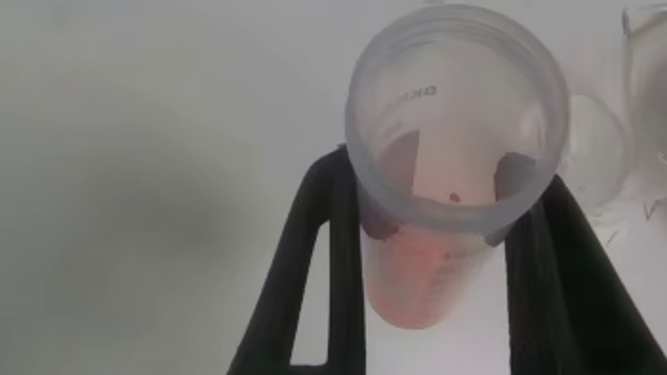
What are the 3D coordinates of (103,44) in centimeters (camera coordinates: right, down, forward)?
(-11.3, -7.1, 31.7)

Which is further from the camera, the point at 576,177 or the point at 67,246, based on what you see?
the point at 576,177

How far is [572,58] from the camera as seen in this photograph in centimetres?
35.3

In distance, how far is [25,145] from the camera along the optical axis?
30.3 centimetres

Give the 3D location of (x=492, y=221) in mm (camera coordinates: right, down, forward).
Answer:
(25, 5, 94)

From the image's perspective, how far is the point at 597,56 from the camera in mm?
356

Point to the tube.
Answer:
(444, 177)

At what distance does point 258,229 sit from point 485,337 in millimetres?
130

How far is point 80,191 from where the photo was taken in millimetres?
303

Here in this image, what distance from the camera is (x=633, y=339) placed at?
0.255 feet

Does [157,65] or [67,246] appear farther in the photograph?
[157,65]

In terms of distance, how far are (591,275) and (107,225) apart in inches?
10.18

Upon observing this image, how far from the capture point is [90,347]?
0.291 meters

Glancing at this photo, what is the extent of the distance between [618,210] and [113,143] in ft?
0.891

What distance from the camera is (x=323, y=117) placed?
326 mm

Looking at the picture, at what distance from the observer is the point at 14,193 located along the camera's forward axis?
29.9cm

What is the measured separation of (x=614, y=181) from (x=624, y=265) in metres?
0.048
